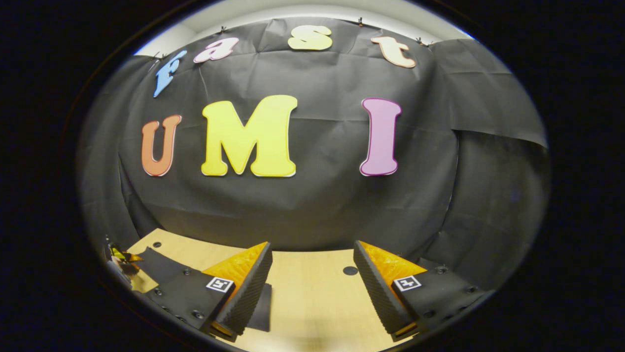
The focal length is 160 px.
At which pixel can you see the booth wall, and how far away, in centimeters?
(316, 205), 56.7 centimeters

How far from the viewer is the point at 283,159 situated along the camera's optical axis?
52.5 cm

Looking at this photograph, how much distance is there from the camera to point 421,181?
0.594 metres

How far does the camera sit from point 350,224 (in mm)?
599

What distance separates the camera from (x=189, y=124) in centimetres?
47.7

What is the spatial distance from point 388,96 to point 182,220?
3.597 feet

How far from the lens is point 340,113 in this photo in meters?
0.528

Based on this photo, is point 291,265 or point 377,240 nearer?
point 291,265

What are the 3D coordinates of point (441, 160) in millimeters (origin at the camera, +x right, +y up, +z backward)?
(627, 89, -578)

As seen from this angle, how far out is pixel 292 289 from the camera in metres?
0.368

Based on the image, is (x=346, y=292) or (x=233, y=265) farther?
(x=346, y=292)

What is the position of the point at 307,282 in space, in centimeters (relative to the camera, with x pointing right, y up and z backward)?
(-1.7, -39.4, -41.0)

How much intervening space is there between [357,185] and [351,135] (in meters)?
0.207

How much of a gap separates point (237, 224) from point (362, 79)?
2.726 ft

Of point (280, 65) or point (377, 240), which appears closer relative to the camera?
point (280, 65)

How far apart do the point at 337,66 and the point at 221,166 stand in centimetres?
63.8

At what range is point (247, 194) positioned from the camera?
54.2 centimetres

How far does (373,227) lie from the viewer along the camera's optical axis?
61.4 cm
